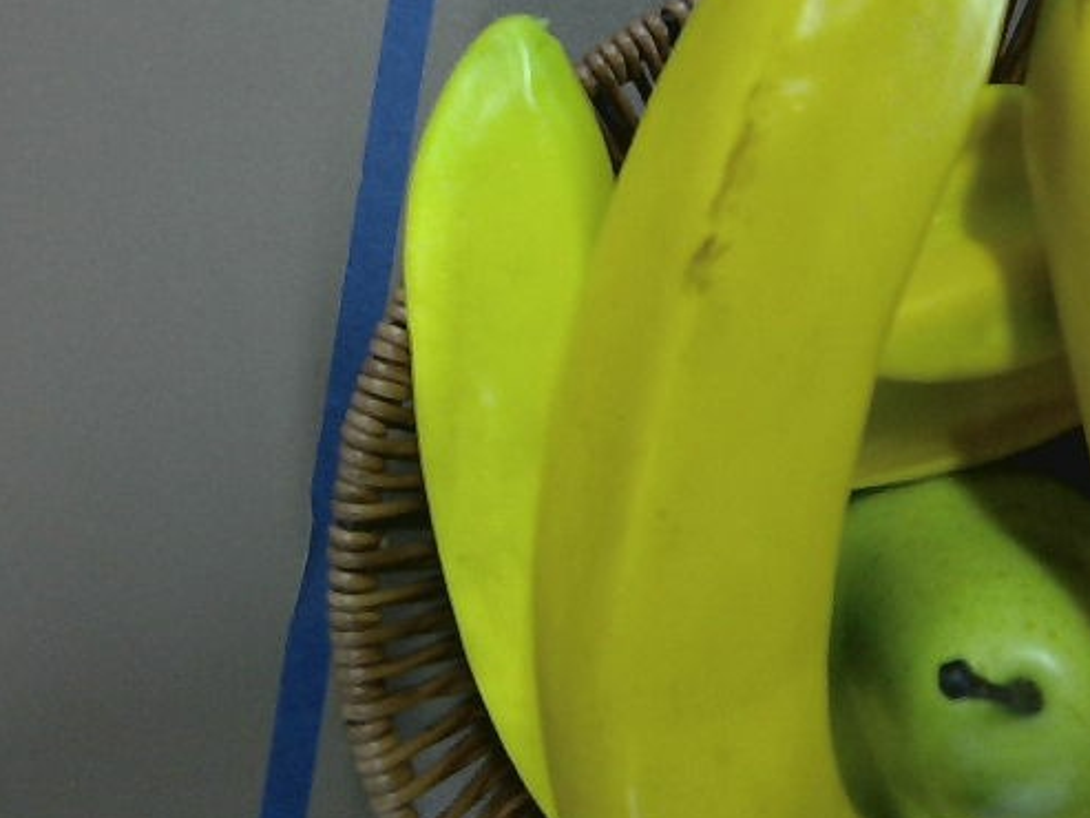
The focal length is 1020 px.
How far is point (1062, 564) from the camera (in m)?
0.140
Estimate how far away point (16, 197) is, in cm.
22.4
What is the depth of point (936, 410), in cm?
16.1
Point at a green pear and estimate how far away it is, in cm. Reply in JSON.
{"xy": [984, 688], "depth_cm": 13.2}
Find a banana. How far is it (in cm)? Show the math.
Location: (812, 107)
Edge pixels: (592, 269), (888, 322)
Apparent size = √((888 − 592)² + (322 − 269)²) = 301 px
Actual size ≈ 3.8 cm
Distance = focal length × actual size / apparent size = 1020 × 3.8 / 301 = 12.9 cm
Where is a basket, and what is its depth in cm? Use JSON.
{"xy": [434, 766], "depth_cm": 19.0}
